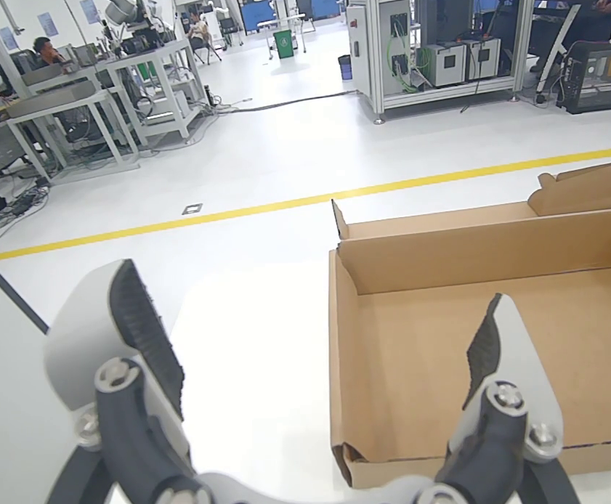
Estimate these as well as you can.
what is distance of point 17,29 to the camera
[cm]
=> About 363.1 centimetres
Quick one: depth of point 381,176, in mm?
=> About 2237 millimetres
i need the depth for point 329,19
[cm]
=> About 594.4 centimetres
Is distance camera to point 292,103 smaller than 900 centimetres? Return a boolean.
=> True
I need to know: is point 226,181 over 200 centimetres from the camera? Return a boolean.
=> True
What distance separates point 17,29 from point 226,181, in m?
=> About 3.245 metres
